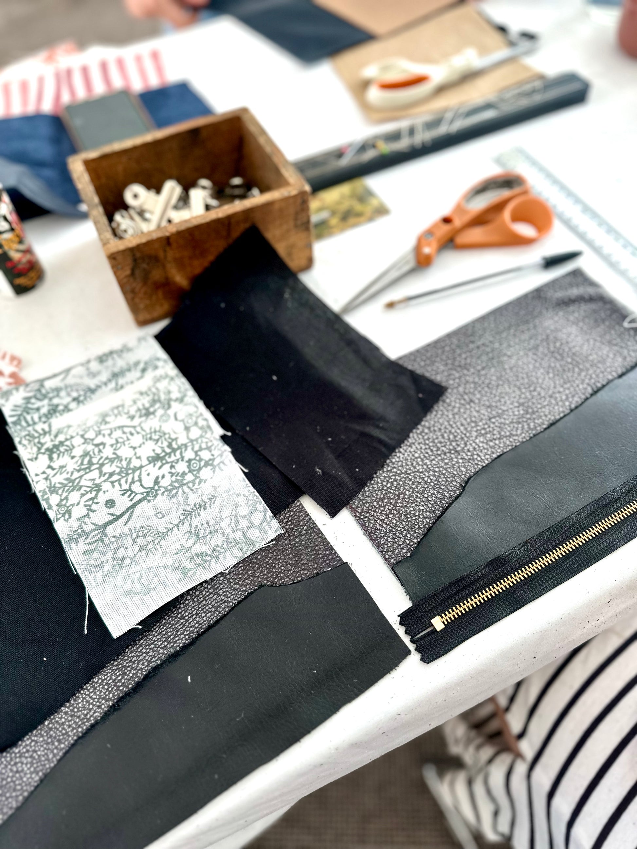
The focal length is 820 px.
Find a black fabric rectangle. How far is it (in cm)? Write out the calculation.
Position in the image: (292, 373)
Edges: (195, 281), (384, 462)
Size in pixels = sqrt((384 - 195)**2 + (462 - 281)**2) = 262 px
True size ~ 17.7 cm
Depth = focal length * true size / size in pixels = 820 * 17.7 / 262 = 55.4 cm
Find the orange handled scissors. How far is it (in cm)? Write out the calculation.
Position in the image: (471, 228)
Edges: (339, 310), (536, 196)
Size in pixels = sqrt((536 - 339)**2 + (310 - 196)**2) = 228 px
True size ~ 17.1 cm
Depth = focal length * true size / size in pixels = 820 * 17.1 / 228 = 61.5 cm
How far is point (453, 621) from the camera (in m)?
0.467
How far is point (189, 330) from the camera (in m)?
0.576
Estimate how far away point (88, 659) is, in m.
0.463
